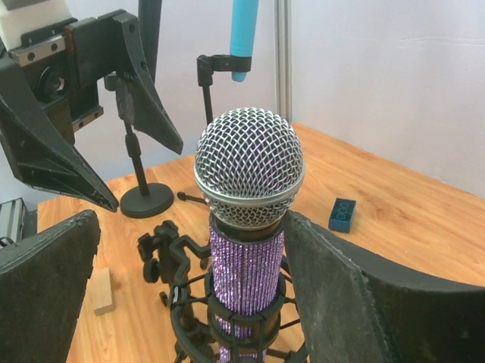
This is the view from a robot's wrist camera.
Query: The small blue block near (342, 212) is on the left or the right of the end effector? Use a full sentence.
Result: Relative to my fingers, the small blue block near (342, 212) is on my right.
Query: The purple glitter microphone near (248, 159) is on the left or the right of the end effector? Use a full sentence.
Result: Relative to my fingers, the purple glitter microphone near (248, 159) is on my right.
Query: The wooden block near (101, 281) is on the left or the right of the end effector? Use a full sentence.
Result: Relative to my fingers, the wooden block near (101, 281) is on my left.
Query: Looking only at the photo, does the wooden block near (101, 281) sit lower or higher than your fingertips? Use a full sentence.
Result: The wooden block near (101, 281) is lower in the photo.
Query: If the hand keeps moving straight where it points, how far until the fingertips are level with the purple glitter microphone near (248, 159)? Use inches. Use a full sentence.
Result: The forward offset of the purple glitter microphone near (248, 159) from the gripper's fingertips along the gripper's pointing direction is 0.4 in.
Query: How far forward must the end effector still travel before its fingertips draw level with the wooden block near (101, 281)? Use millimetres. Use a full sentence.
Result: The wooden block near (101, 281) lies ahead of the gripper tips, along the gripper axis, by 106 mm.
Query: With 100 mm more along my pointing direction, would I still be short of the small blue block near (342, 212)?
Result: Yes
